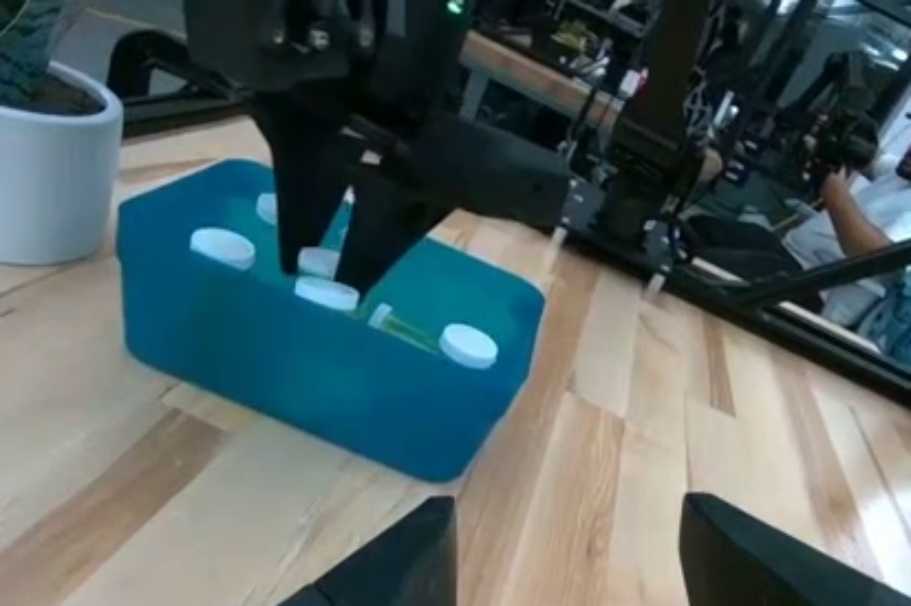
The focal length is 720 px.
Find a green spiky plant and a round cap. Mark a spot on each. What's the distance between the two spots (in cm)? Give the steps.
Green spiky plant: pixel (9, 31), depth ~ 30.7 cm
Round cap: pixel (466, 342), depth ~ 33.1 cm
Offset in the image plane ~ 23.8 cm
Depth offset = 33.1 - 30.7 = 2.4 cm
Distance = sqrt(offset in the image plane**2 + depth offset**2) = sqrt(23.8**2 + 2.4**2) = 23.9 cm
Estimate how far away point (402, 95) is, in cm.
27.0
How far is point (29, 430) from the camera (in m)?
0.27
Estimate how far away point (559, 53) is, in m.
2.24
